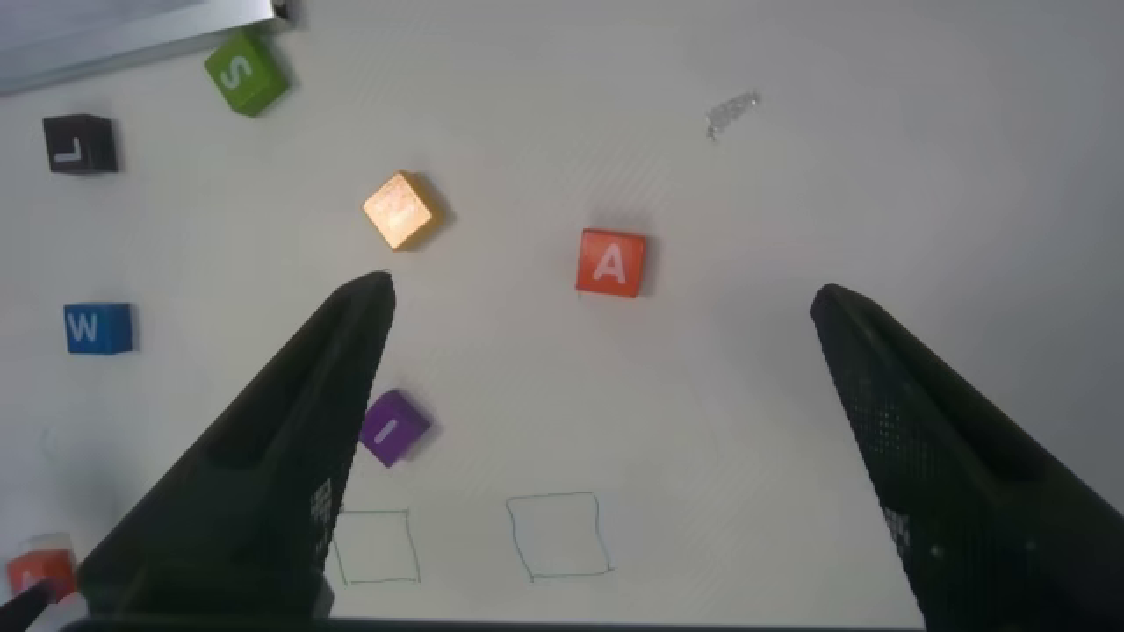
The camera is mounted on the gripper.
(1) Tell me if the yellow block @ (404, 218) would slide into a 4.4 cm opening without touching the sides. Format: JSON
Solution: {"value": true}
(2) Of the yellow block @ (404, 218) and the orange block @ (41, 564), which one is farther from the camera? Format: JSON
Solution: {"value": "orange block"}
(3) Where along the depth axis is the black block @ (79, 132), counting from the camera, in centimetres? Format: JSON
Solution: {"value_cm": 31.3}
